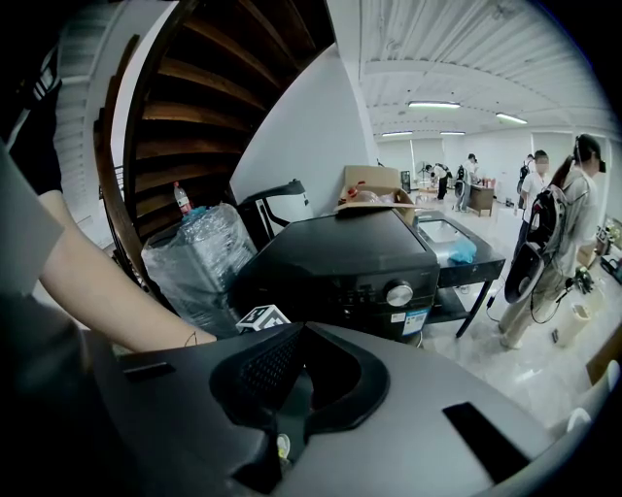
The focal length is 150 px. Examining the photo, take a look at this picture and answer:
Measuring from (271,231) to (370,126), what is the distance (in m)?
1.96

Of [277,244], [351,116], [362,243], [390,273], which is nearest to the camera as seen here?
[390,273]

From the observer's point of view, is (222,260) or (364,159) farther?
(364,159)

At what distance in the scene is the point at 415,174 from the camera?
4466 millimetres

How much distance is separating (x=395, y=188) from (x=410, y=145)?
204.49 inches

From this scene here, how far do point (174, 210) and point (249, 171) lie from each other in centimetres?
96.9

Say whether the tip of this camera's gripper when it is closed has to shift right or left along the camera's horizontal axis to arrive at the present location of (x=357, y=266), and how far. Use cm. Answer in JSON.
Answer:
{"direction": "right", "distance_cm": 12.3}

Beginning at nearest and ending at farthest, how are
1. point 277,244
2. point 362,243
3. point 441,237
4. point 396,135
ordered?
point 362,243 < point 277,244 < point 441,237 < point 396,135

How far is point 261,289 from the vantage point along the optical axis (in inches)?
17.15

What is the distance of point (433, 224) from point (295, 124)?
1.62 meters

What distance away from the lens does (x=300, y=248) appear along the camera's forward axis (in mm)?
510

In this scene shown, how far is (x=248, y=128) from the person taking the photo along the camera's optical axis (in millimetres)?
1202

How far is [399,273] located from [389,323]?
0.538ft

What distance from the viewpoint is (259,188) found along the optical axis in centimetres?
165.7

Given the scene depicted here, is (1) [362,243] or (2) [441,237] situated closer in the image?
(1) [362,243]

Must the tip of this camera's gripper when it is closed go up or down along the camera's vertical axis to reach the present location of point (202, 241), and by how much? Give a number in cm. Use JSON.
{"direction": "up", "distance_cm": 9.2}

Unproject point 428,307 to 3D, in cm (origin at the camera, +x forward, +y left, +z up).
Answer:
(30.5, -31.4, -15.1)

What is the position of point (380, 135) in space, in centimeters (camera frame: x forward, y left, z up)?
(407.9, -255.6, 402.8)

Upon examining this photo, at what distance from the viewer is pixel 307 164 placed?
1421 mm

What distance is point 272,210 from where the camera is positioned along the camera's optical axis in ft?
3.96

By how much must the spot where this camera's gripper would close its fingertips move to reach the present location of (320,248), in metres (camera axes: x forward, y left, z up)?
(0.363, -0.047, 0.054)

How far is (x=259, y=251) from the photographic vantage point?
591 millimetres

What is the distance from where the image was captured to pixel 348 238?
0.49 meters

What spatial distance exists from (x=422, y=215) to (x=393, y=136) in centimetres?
520.6

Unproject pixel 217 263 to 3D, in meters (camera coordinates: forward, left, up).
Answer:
(0.658, 0.450, -0.070)

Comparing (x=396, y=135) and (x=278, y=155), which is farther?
(x=396, y=135)

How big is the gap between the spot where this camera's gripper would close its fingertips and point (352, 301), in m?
0.27
